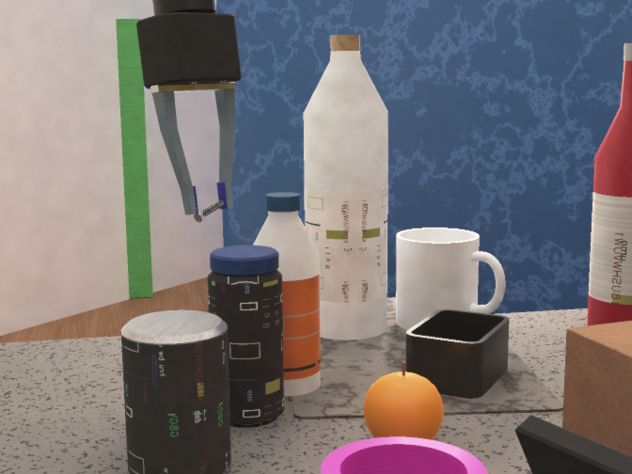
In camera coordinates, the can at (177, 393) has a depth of 61.9 centimeters.
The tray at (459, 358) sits 79.6 centimeters from the camera.
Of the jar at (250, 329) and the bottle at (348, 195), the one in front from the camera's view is the jar.
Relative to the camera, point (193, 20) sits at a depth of 78.4 centimeters.
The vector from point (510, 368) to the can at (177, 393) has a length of 37.7 centimeters.
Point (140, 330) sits 62.9 centimeters from the camera.
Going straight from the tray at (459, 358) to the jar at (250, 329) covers 19.1 centimeters.
